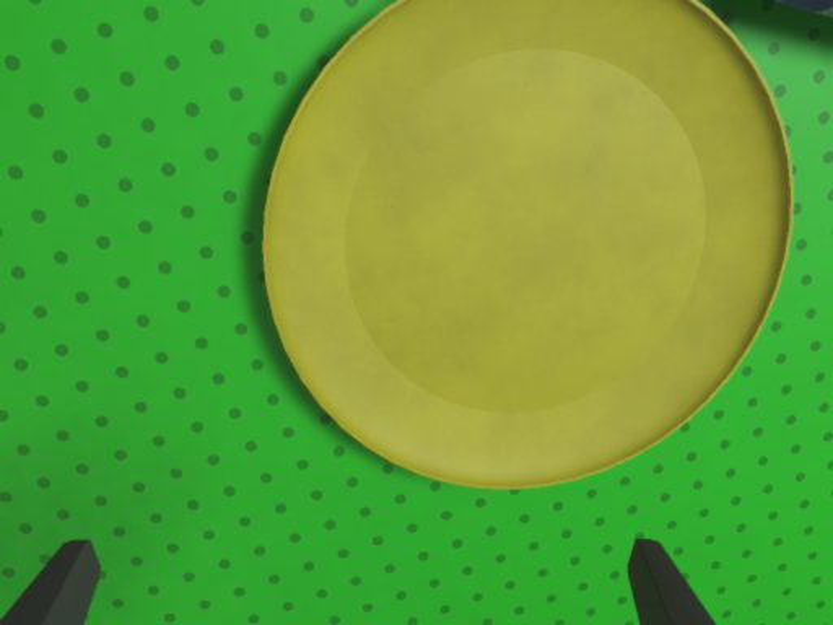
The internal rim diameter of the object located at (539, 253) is 238 millimetres.
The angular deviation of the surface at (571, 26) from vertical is 77°.
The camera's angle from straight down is 20°.
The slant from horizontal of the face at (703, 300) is 13°.
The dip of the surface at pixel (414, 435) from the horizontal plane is 19°.
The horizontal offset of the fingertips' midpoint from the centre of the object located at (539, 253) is 91 millimetres.
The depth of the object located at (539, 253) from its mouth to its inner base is 14 millimetres.
